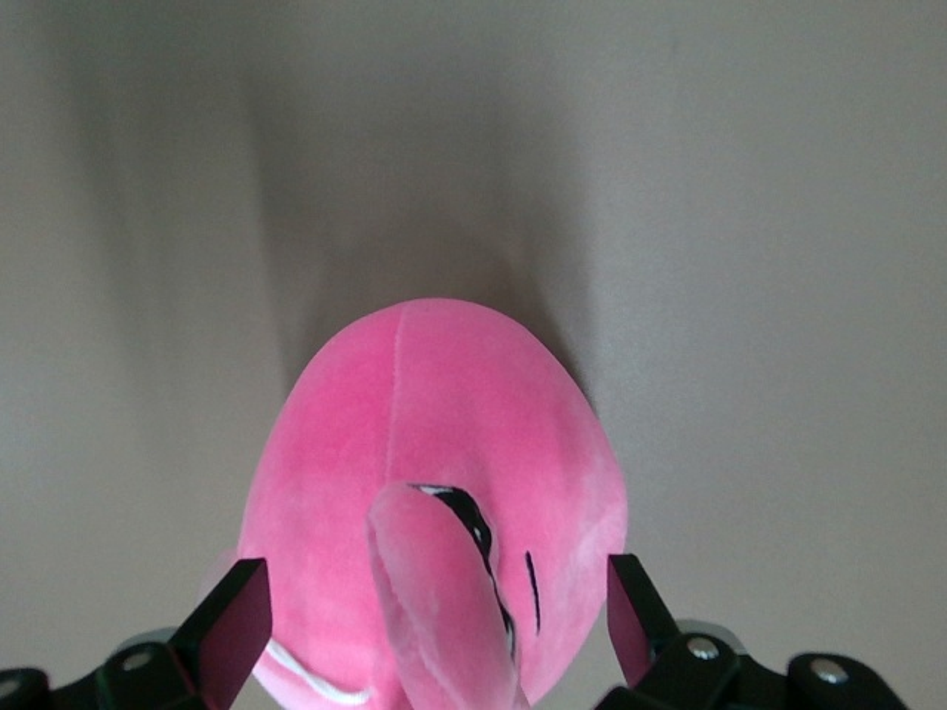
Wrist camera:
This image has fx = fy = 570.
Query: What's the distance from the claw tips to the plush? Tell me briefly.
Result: Estimated at 1.0 inches.
